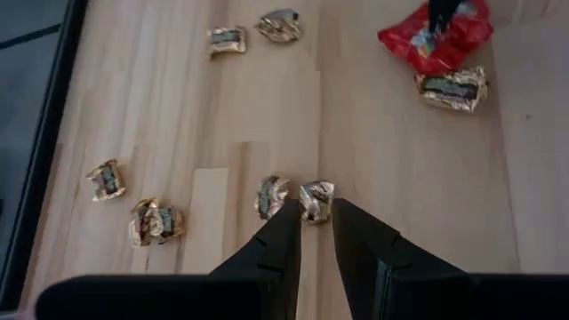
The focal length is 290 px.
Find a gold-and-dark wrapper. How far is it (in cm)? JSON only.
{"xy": [455, 92], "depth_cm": 21.5}
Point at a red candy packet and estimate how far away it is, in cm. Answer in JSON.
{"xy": [436, 53], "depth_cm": 21.9}
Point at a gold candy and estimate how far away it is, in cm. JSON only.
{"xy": [103, 176], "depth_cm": 32.5}
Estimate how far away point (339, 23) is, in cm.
27.8
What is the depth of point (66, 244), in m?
0.35
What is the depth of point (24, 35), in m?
2.33
